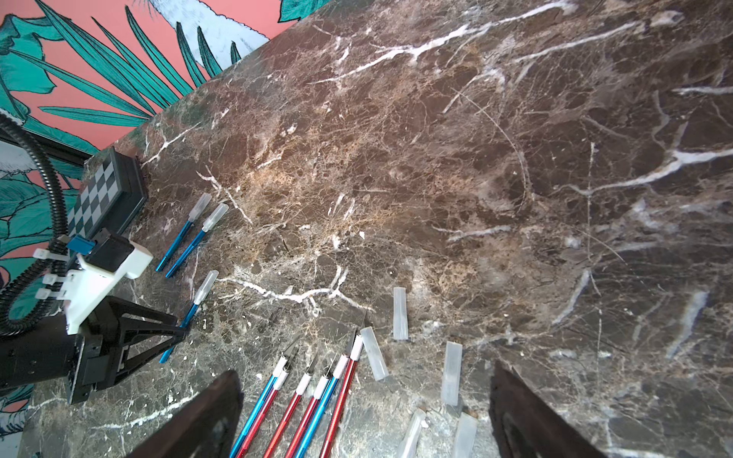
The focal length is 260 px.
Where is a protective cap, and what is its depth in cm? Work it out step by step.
Position in the image: (204, 288)
Endpoints: (195, 303), (215, 270)
Apparent span = sqrt((215 - 195)^2 + (303 - 270)^2) = 39 px
Real span ≈ 5.0 cm
Distance from the camera = focal length * real span / apparent span = 260 * 5.0 / 39 = 33.3 cm
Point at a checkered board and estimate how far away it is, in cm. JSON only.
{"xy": [103, 189], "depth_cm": 46.9}
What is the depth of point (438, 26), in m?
0.271
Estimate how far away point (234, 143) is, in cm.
38.6
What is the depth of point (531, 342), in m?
0.183
